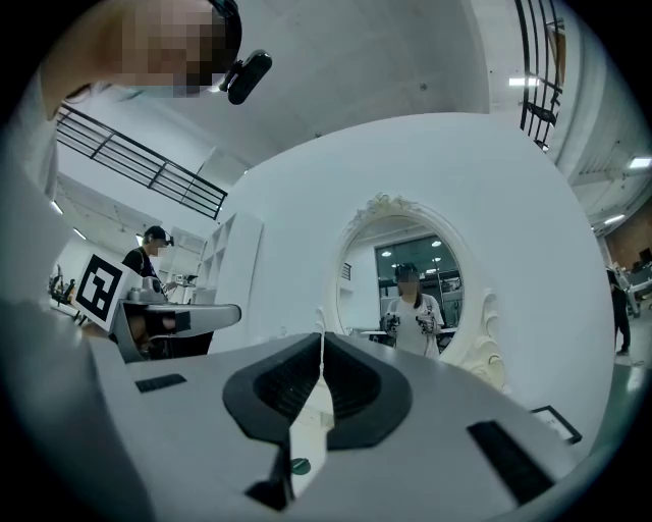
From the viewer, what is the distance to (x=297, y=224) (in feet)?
3.049

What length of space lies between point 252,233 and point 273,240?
0.856 feet

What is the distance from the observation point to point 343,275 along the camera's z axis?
65.6 centimetres

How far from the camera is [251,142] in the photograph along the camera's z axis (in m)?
3.681

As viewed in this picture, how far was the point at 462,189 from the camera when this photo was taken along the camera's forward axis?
431 millimetres

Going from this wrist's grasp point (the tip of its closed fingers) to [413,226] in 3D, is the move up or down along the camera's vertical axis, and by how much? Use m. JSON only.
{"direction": "up", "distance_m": 0.171}

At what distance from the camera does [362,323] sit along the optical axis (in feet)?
1.801

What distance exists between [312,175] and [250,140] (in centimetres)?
443.5

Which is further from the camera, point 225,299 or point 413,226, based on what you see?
point 225,299

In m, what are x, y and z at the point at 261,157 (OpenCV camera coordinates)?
(-2.163, -3.265, 4.265)

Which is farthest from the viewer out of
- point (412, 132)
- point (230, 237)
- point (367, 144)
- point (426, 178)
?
point (230, 237)

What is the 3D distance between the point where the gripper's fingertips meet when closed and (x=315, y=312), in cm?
58.3

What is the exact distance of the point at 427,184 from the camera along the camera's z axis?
51.6 cm

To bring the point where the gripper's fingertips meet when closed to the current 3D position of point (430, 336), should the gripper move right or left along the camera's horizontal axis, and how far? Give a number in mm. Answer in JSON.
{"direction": "right", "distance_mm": 325}

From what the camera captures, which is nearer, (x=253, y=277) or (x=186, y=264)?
(x=253, y=277)

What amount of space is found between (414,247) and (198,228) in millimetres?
3524

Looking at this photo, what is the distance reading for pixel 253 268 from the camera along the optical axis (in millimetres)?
1130

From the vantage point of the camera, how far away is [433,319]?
0.411 metres

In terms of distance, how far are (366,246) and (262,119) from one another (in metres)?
4.913

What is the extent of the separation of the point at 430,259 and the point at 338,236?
380 millimetres

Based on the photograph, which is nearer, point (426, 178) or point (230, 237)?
point (426, 178)

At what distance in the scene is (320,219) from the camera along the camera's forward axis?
823mm

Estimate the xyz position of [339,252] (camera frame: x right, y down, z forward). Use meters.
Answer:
(0.050, -0.024, 0.651)

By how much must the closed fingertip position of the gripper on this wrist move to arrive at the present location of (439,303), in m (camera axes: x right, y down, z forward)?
(0.361, 0.091, 0.311)

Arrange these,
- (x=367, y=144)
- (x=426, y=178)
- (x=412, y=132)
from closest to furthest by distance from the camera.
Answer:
(x=426, y=178) < (x=412, y=132) < (x=367, y=144)

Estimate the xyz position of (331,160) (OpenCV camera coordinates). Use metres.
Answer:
(0.026, -0.680, 0.973)

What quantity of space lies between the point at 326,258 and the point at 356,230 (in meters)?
0.186
